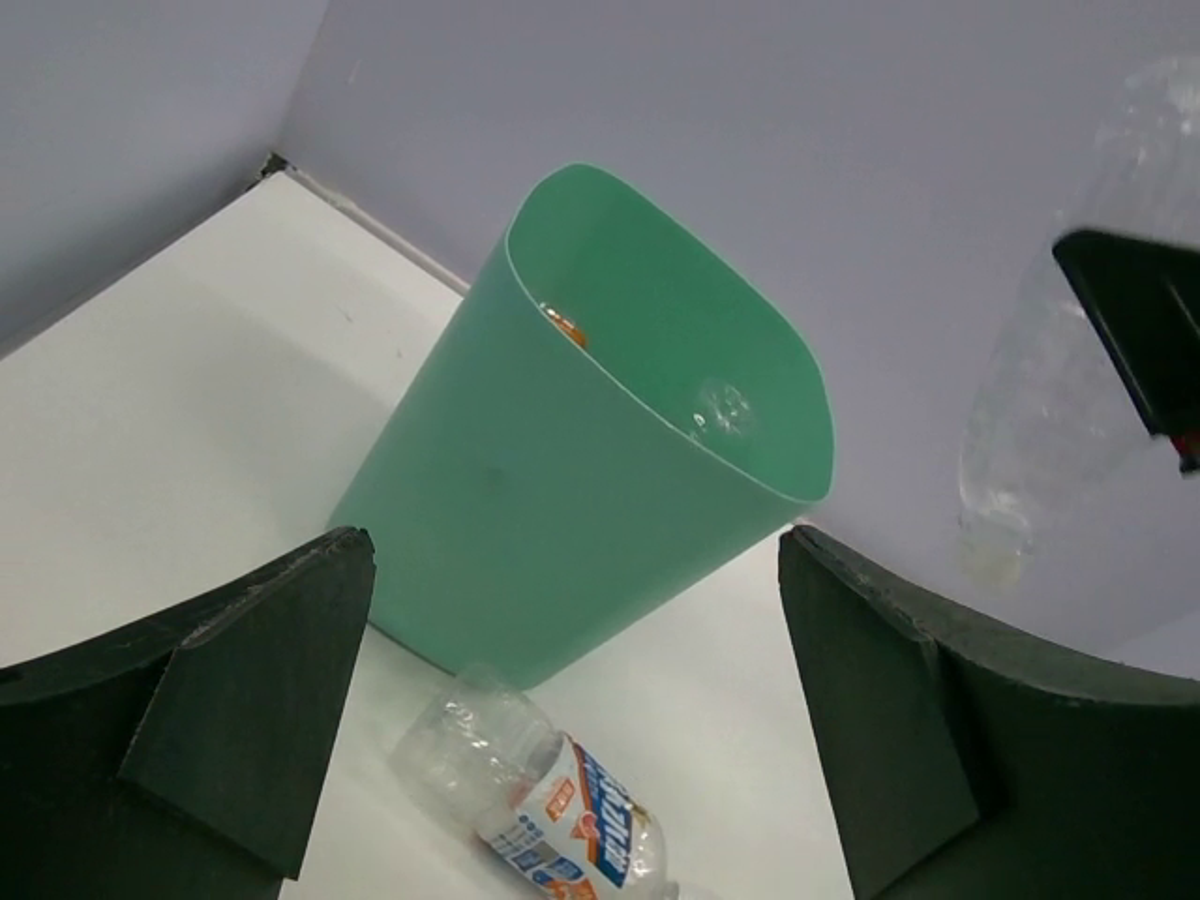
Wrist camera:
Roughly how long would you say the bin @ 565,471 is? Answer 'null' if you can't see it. about 30.3 cm
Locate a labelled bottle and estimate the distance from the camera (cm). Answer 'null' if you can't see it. 546,797, 39.2 cm
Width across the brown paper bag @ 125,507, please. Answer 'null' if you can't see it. null
